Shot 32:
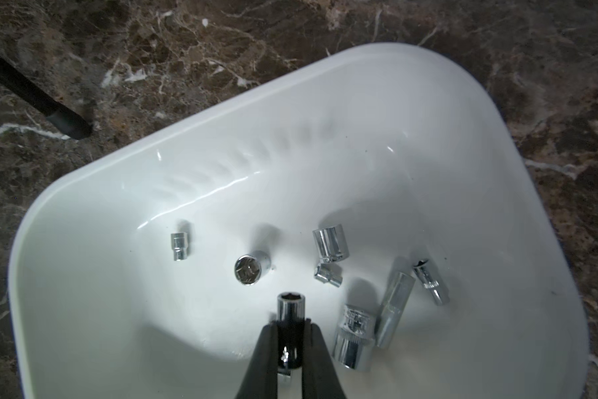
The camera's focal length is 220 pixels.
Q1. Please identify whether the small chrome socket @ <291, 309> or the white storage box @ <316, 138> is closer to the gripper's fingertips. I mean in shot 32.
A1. the small chrome socket

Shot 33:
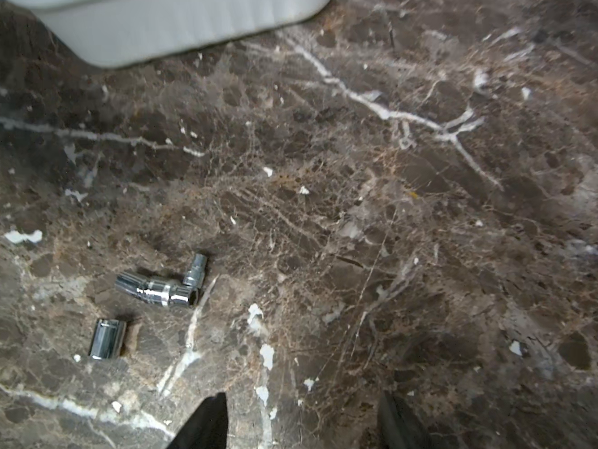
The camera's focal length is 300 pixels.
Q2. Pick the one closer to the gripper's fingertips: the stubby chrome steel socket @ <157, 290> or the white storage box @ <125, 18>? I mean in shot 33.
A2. the stubby chrome steel socket

